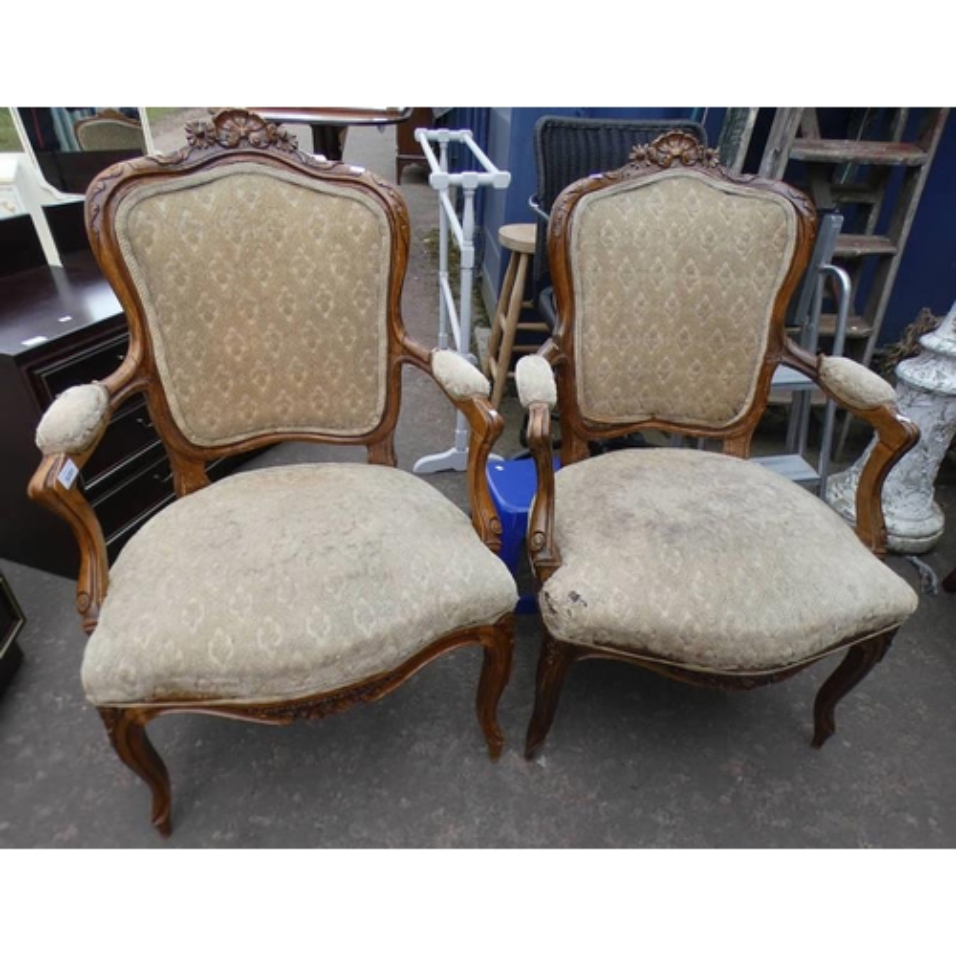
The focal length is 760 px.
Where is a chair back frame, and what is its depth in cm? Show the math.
Pixel: (209, 155)
Opposite edges: (190, 125), (297, 438)
Span in the image = √((297 - 190)² + (438 - 125)²) = 331 px
Real span ≈ 51.3 cm
Distance = focal length · real span / span in the image = 760 · 51.3 / 331 = 117.8 cm
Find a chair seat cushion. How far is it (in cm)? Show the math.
Pixel: (289, 587)
Opposite edges: (90, 637), (480, 542)
Span in the image = √((480 - 90)² + (637 - 542)²) = 401 px
Real span ≈ 54.2 cm
Distance = focal length · real span / span in the image = 760 · 54.2 / 401 = 102.7 cm
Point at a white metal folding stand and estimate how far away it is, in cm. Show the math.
Pixel: (467, 264)
Opposite edges: (452, 467), (459, 130)
Span in the image = √((459 - 452)² + (467 - 130)²) = 337 px
Real span ≈ 77.8 cm
Distance = focal length · real span / span in the image = 760 · 77.8 / 337 = 175.5 cm
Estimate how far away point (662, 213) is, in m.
1.305
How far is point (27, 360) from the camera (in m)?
1.309
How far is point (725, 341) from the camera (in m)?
1.367
